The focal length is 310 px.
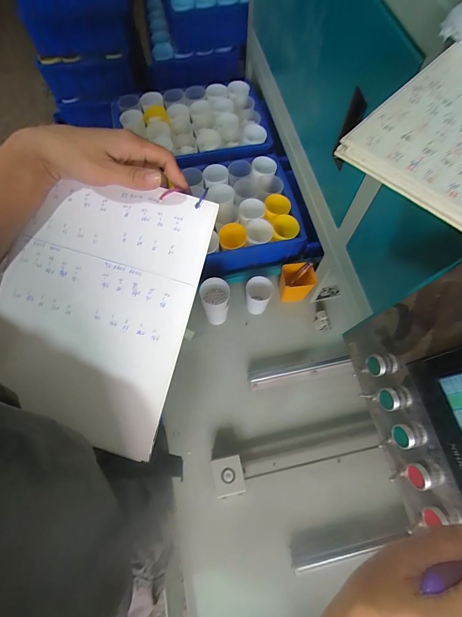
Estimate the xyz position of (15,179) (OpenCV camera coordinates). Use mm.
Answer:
(-207, -123, 299)

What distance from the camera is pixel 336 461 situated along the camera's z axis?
0.678 m

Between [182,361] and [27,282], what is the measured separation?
17.09 inches

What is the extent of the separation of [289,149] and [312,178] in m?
0.106

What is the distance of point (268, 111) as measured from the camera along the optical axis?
0.850 metres

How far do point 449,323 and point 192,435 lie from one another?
0.648 meters

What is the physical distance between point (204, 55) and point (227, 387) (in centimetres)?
106.6

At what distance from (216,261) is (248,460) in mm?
447

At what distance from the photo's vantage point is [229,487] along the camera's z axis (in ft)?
2.026

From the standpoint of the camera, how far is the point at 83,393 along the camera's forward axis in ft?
1.135

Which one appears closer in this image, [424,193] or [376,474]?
[424,193]

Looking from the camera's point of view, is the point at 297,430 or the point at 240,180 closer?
the point at 297,430

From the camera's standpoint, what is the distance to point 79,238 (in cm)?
33.7

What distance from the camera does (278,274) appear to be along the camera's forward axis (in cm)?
79.4

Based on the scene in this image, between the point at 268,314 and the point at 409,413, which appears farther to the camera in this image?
the point at 268,314

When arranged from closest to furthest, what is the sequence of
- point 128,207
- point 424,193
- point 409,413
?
point 424,193 → point 128,207 → point 409,413

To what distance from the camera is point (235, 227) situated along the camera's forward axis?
2.372 feet

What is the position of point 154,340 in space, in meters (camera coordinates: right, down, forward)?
(-0.084, 0.035, 0.342)

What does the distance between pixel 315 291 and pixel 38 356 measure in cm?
62.5

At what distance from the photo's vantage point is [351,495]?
64.5 cm

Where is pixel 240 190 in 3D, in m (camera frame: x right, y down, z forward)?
(0.023, -0.296, 0.784)

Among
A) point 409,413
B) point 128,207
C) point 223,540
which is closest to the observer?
point 128,207

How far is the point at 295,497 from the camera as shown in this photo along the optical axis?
0.661m
